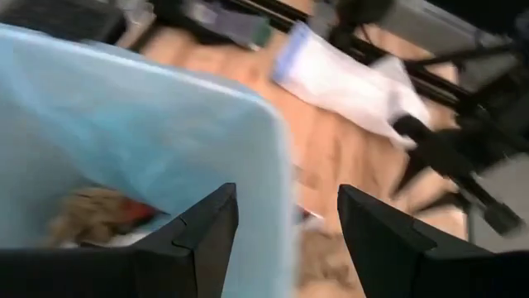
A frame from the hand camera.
**left or right for the light-blue bag near (125, 124)
A. left B. right**
A

**Ignoring left-right and up-down, how far ahead of the fingers along the gripper's pointing direction is the light-blue bag near (125, 124)?
A. 0.064 m B. 0.043 m C. 0.097 m D. 0.028 m**
C

